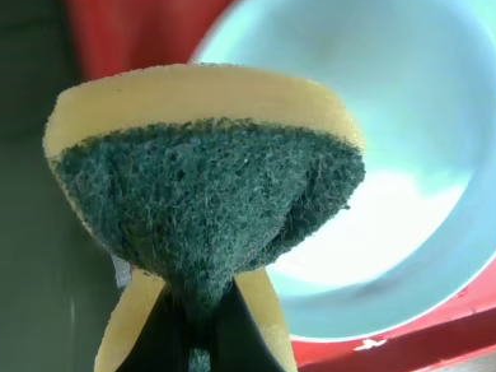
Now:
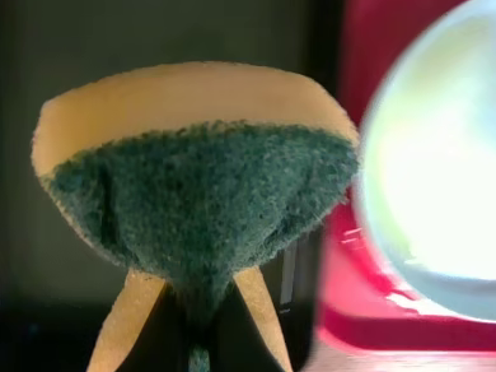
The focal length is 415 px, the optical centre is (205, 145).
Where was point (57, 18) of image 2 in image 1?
out of view
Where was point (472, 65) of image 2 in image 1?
hidden
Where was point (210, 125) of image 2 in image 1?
moved
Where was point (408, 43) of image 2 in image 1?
hidden
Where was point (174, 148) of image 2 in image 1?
moved
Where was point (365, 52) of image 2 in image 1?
hidden
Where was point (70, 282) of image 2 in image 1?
out of view
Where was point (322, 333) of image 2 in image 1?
out of view
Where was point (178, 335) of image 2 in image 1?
on the gripper
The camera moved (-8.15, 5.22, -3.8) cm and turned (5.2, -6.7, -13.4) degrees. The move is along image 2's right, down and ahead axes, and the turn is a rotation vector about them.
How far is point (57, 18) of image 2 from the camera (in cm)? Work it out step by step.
In image 1: out of view, so can't triangulate
Depth ≈ 21.1 cm
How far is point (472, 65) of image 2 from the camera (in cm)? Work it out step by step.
In image 1: hidden, so can't triangulate
Depth ≈ 21.8 cm
